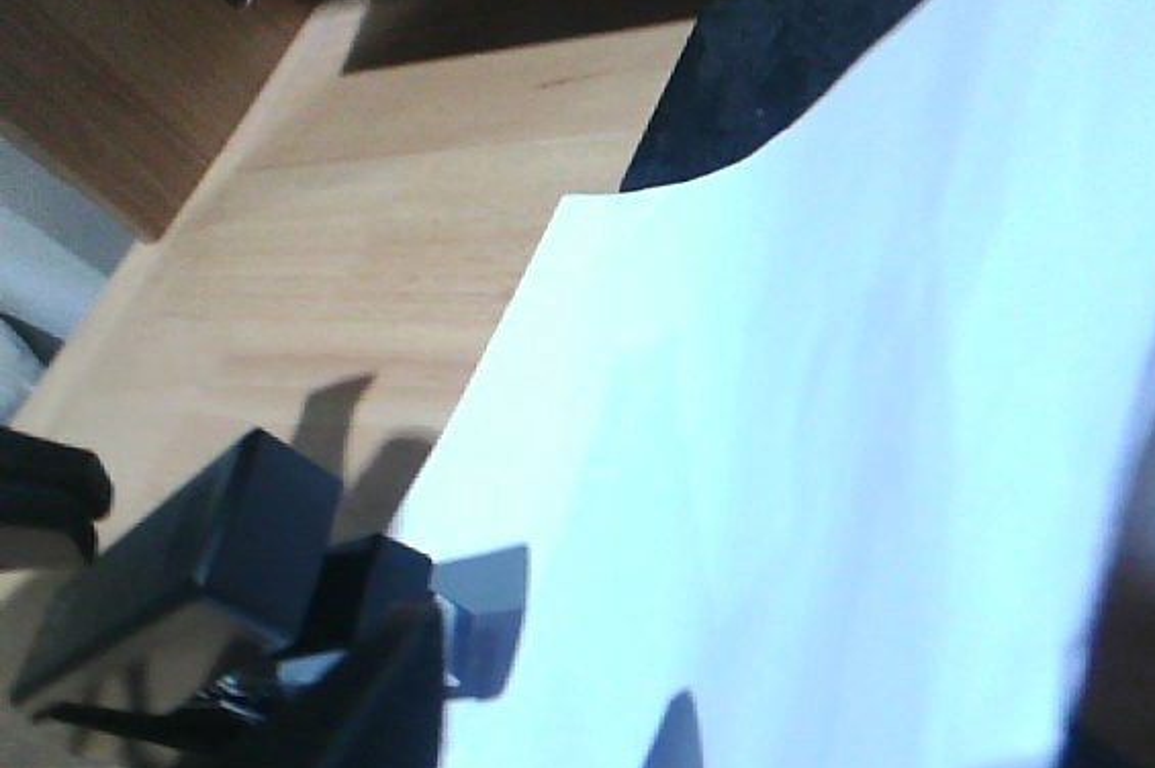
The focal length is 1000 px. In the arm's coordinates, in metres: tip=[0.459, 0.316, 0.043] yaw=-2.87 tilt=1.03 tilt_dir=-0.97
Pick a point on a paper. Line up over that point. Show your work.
Paper: at (806, 411)
Spot straight below the gripper: (774, 750)
Offset right in the picture ≈ 0.009 m
Offset up in the picture ≈ 0.062 m
Picture right, in the arm's axes = (cos(yaw), sin(yaw)) = (cos(-2.87), sin(-2.87)) = (-0.963, -0.268)
Picture up, in the arm's axes = (-sin(yaw), cos(yaw)) = (0.268, -0.963)
Move = offset right × picture right + offset up × picture up = 0.009 × (-0.963, -0.268) + 0.062 × (0.268, -0.963) = (0.008, -0.062) m
Goal = tip + move = (0.459, 0.316) + (0.008, -0.062) = (0.467, 0.254) m
Distance to move = √(0.008² + (-0.062)²) = 0.063 m
Already lined up (within 0.02 m)? 0.063 ≥ 0.02, so no
